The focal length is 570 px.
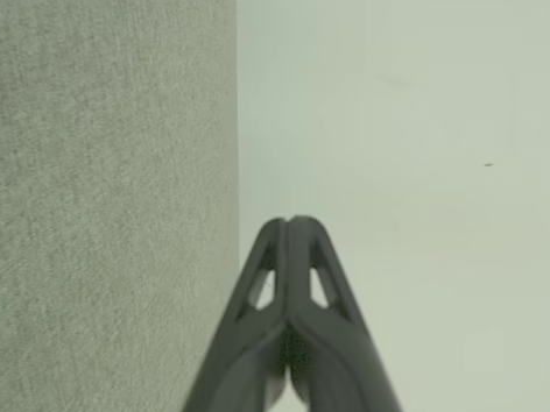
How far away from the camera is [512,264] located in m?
0.419

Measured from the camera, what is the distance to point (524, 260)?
0.414 metres

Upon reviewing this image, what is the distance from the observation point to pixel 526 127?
1.288 feet

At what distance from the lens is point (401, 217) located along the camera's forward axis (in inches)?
17.53

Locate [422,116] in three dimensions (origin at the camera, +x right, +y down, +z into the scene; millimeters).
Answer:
(107, -64, 412)

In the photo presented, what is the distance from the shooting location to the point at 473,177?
41.2 cm

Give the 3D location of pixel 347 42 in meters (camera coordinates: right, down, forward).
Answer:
(0.054, -0.121, 0.423)

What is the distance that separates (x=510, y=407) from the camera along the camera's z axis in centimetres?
47.2

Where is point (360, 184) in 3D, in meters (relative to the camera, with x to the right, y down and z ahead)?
(0.069, -0.017, 0.453)

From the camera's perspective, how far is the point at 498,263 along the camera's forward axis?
424 mm

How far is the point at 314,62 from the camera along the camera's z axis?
43.9 cm

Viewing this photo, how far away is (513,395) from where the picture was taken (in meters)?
0.462
